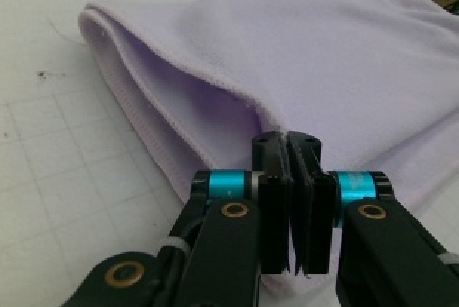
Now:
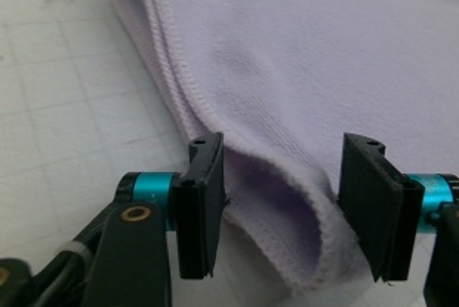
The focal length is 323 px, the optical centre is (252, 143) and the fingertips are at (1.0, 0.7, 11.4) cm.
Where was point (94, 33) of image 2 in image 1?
[85, 103]
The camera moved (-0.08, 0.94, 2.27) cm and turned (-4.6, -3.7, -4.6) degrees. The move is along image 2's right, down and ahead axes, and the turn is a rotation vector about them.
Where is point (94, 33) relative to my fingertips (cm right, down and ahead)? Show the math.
Same point in image 1: (85, 103)
Lens distortion: small
Corrected for the turn = (85, 103) rotated by (4.6, 3.7, 4.6) degrees = (113, 66)
Shift in y = 66 - 33 = 33 px
Pixels from centre = 66 - 143 = -77 px
Depth = (focal length * move down - pixels from centre * move ahead) / shift = (323 * 0.94 - (-77) * 2.27) / 33 = (303.62 - (-174.79)) / 33 = 478.41 / 33 = 14.5 cm
Right of the camera = (x - centre x) * depth / focal length = (94 - 252) * 14.5 / 323 = -7.1 cm
Down from the camera = (y - centre y) * depth / focal length = (33 - 143) * 14.5 / 323 = -4.9 cm
From the fingertips = (right, down, depth) - fingertips = (-7.1, -4.9, 14.5) - (1.0, 0.7, 11.4) = (-8.1, -5.6, 3.1) cm
Would the fingertips close on that exact spot? no
